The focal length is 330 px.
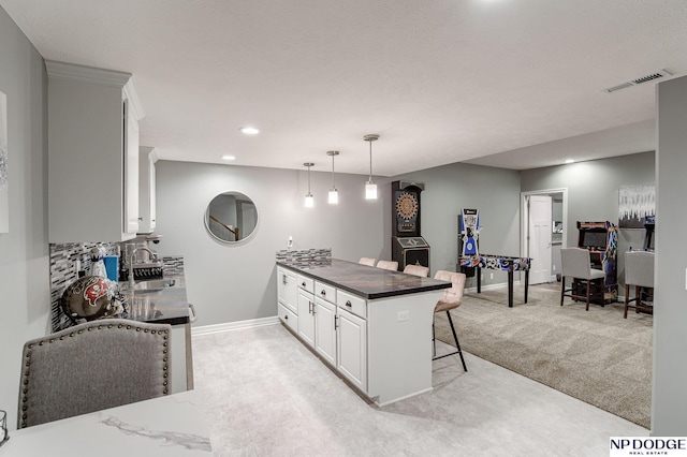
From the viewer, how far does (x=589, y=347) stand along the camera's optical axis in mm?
3631

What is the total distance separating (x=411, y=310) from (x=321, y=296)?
38.3 inches

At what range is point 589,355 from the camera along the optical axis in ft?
11.2

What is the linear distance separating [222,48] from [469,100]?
155cm

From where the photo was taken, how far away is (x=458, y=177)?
639cm

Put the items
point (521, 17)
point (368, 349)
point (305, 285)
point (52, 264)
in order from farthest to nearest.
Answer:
point (305, 285) > point (368, 349) > point (52, 264) > point (521, 17)

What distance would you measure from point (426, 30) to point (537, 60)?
2.23ft

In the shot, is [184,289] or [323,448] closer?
[323,448]

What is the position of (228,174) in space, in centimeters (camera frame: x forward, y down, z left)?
(446, -73, 156)

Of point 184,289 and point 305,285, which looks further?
point 305,285

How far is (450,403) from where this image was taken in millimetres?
2562

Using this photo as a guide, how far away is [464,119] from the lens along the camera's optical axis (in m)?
2.60

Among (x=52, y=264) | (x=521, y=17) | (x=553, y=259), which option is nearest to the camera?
(x=521, y=17)

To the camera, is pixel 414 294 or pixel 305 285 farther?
pixel 305 285

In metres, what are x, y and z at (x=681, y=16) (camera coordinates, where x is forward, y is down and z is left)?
(1.30, -0.83, -1.33)

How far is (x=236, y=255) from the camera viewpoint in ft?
14.8

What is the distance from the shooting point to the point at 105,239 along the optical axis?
5.83 ft

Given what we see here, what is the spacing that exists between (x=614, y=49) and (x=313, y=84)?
1.50 meters

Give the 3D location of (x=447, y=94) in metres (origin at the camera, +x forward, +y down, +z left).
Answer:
(2.10, -0.85, -0.66)

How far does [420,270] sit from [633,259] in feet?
10.7

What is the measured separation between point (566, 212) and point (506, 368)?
4.44 metres

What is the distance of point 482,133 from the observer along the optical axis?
302 centimetres

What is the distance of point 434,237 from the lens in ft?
20.2
